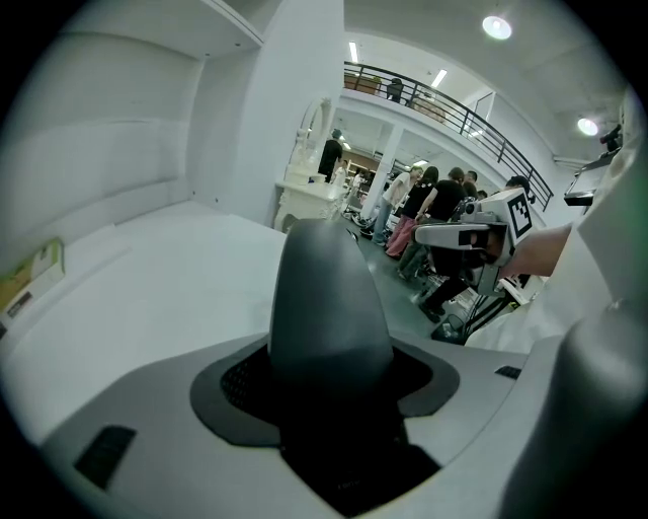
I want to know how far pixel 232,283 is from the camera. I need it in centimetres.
I'd say 22.7 centimetres.

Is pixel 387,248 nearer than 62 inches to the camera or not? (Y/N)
N.

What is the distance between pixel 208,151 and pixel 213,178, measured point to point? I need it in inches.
~3.4 inches

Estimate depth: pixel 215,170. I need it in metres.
About 0.360 metres.

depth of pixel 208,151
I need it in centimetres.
33.3 centimetres from the camera.

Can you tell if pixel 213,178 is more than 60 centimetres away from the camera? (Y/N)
N.

